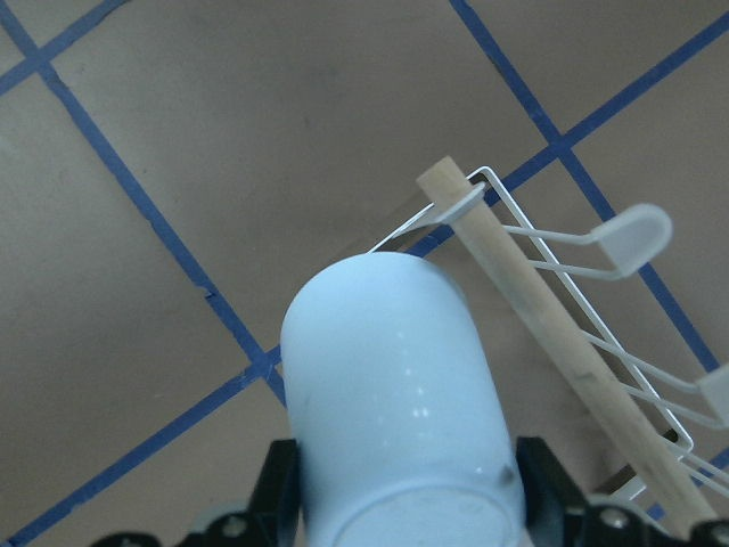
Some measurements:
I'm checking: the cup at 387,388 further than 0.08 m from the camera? yep
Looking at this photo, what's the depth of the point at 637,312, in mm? About 389 mm from the camera.
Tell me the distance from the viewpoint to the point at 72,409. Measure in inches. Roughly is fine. It's 15 in away.
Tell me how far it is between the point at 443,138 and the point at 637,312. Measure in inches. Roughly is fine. Straight line: 8 in.
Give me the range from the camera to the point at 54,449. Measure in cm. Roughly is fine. I'd say 38 cm.
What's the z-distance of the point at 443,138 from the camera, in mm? It's roughly 383 mm from the lens.
